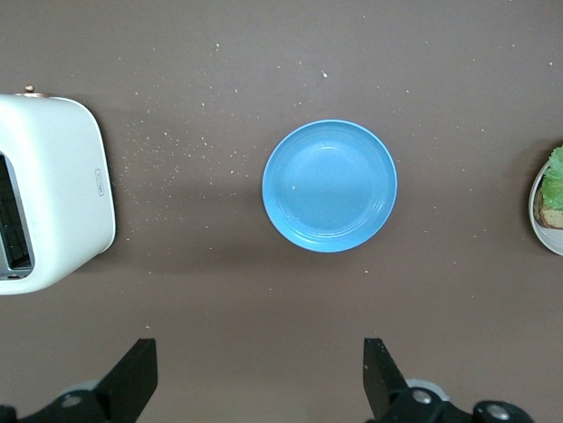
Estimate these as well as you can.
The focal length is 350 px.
Operator: Range to the point at (313, 381)?
Robot: 24.7 inches.
Operator: Range to the point at (395, 360)?
Robot: 24.4 inches.
Operator: Range to the point at (485, 332)?
Robot: 23.9 inches.
Operator: Range to the point at (196, 309)?
Robot: 23.2 inches.
Operator: Range to the point at (44, 195)?
Robot: 14.9 inches.
Operator: Range to the point at (271, 167)?
Robot: 20.1 inches.
Operator: Camera-to-point at (82, 392) range?
Robot: 4.3 inches.
Operator: Using depth, how far is the point at (82, 392) from the point at (196, 309)?
Robot: 19.6 inches.
